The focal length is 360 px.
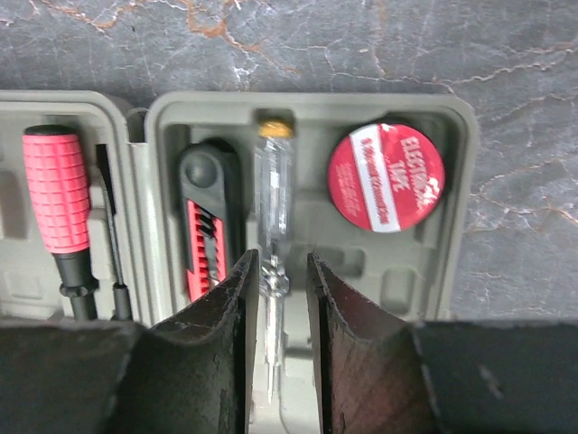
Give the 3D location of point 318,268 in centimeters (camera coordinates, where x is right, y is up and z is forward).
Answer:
(1.0, -1.7, 12.0)

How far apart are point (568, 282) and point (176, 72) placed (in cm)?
19.6

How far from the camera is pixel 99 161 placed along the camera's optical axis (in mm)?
151

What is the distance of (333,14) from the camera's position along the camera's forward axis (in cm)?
13.6

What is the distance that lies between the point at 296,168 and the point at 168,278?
0.244 feet

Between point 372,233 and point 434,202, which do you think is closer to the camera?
point 434,202

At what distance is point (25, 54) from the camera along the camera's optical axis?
0.518ft

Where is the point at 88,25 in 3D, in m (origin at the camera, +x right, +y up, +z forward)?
(-0.085, 0.083, 0.150)

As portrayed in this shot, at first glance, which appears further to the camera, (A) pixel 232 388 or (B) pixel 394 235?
(B) pixel 394 235

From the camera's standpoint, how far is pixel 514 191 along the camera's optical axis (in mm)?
147

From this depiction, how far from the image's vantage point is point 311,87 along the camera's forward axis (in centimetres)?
14.6

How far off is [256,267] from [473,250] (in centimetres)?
9.8

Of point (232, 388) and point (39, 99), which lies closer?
point (232, 388)

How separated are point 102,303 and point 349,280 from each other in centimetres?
12.2

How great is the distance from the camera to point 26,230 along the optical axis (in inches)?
7.02

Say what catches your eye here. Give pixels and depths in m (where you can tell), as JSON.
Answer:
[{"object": "tape roll", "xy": [386, 178], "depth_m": 0.131}, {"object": "clear screwdriver", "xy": [273, 199]}, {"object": "cutter", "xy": [208, 226], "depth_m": 0.148}]

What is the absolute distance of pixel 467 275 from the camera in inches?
6.37

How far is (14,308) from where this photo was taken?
19.3 cm
